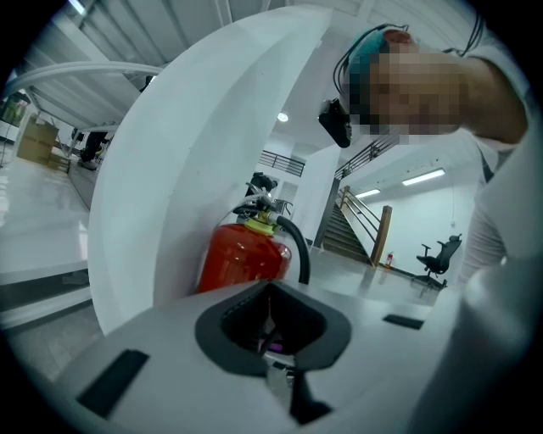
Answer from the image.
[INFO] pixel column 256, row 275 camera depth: 149 millimeters
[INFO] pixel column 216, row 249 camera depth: 155 millimeters
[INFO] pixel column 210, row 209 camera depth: 180 millimeters
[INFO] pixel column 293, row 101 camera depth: 3837 millimeters
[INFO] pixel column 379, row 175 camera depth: 2715 millimeters
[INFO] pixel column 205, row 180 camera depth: 143 millimeters
